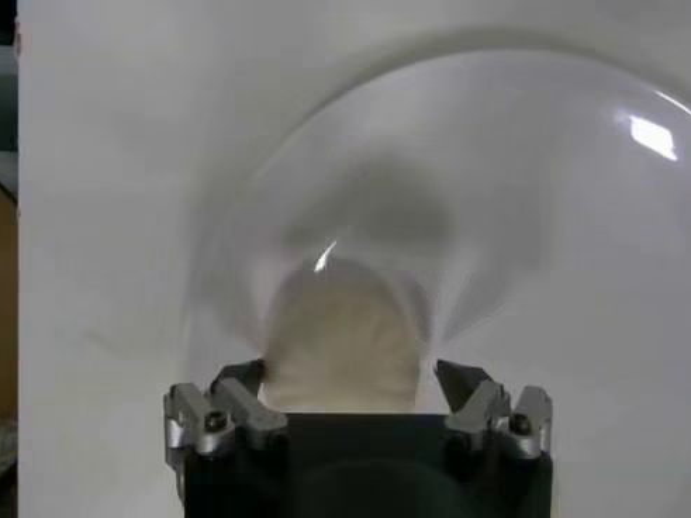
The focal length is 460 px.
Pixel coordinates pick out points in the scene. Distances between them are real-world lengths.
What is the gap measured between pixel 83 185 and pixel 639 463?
342 mm

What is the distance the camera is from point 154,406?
0.833 ft

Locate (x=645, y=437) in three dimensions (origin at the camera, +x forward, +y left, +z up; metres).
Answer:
(0.257, -0.165, -0.098)

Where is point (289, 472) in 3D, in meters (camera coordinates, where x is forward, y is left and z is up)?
(0.134, 0.017, -0.063)

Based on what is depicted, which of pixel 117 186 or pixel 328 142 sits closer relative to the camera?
pixel 328 142

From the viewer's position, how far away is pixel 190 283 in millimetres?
250

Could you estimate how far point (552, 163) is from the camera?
24.0 centimetres

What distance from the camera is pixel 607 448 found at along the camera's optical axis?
25.7 cm

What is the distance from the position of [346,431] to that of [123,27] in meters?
0.233

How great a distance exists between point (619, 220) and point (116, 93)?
0.904 ft

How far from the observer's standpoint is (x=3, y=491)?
598mm

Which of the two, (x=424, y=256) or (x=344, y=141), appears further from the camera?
(x=424, y=256)

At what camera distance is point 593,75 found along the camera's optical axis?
0.223 m

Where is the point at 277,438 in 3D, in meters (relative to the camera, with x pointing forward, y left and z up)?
(0.147, 0.022, -0.058)

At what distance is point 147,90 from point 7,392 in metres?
1.096

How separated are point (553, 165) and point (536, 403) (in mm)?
130

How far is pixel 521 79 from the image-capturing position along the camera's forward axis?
224 mm

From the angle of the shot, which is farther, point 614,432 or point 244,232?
point 614,432

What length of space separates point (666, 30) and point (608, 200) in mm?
95

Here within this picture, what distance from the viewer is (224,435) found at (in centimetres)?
14.0

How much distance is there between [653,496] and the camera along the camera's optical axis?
0.259 m
